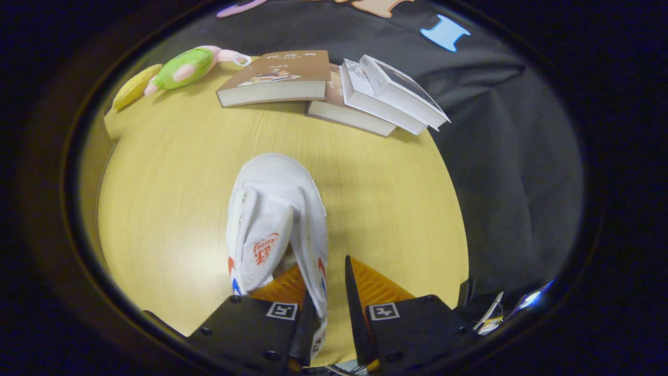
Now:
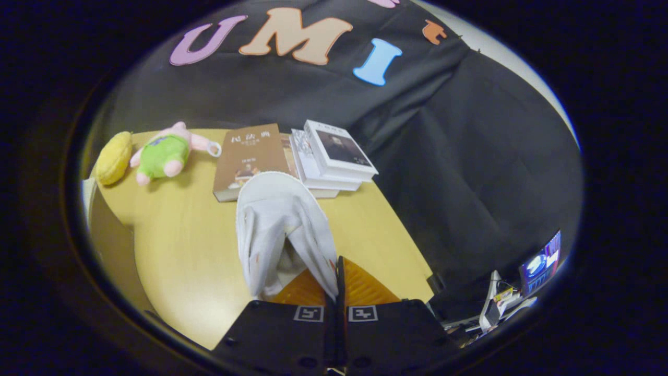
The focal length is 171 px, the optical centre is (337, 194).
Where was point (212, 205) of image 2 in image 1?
[214, 110]
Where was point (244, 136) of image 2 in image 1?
[284, 54]
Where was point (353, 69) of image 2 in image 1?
[421, 29]
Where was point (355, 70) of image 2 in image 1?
[422, 30]
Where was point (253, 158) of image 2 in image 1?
[286, 65]
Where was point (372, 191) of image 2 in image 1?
[431, 149]
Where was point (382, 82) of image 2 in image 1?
[452, 49]
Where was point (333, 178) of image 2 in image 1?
[390, 104]
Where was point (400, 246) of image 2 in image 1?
[450, 229]
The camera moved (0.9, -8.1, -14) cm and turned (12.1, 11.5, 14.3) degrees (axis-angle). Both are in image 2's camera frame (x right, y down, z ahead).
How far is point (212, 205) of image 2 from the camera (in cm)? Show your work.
Match in image 1: (214, 110)
Lens distortion: too large to triangulate
Depth ≈ 29.6 cm
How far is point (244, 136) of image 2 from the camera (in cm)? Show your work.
Match in image 1: (284, 54)
Lens distortion: too large to triangulate
Depth ≈ 42.7 cm
